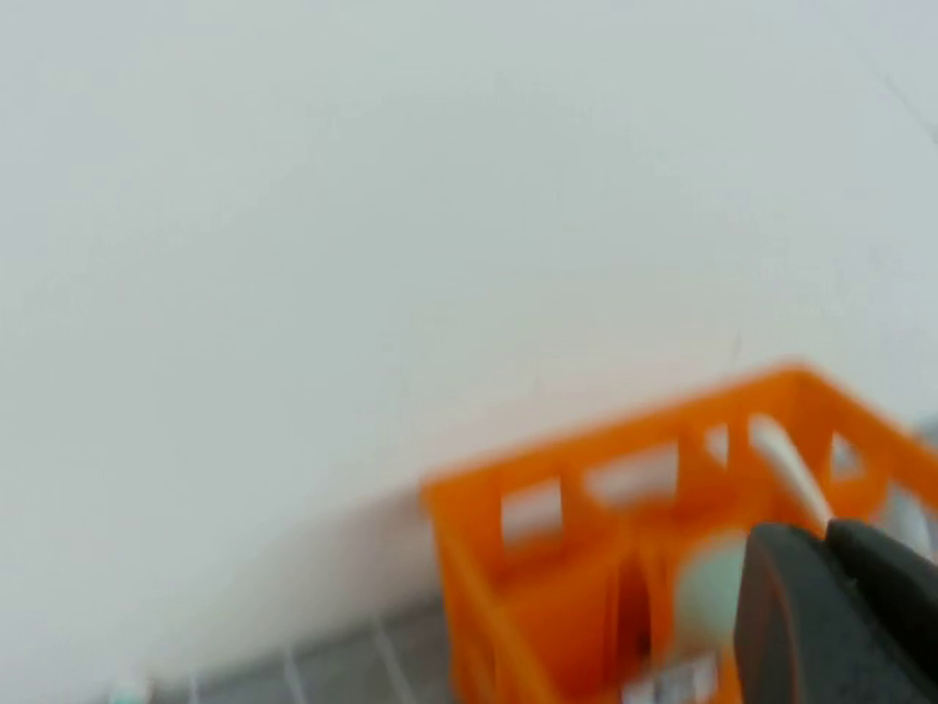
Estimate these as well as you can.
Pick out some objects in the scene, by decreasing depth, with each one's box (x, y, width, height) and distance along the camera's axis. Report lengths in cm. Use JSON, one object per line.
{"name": "orange plastic basket", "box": [424, 367, 514, 337], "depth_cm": 46.2}
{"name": "pale green plastic object", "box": [673, 532, 73, 125], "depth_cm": 37.7}

